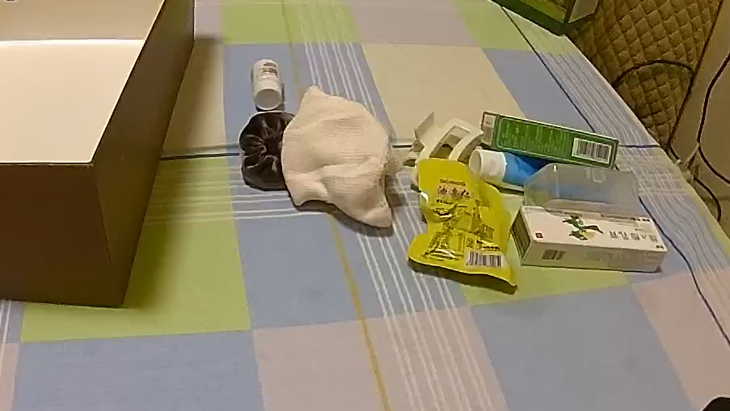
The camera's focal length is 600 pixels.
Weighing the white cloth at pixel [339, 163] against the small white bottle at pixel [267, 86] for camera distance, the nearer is the white cloth.
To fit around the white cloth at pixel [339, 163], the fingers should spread 3.3 in.
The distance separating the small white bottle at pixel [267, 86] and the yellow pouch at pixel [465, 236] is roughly 8.3 in.
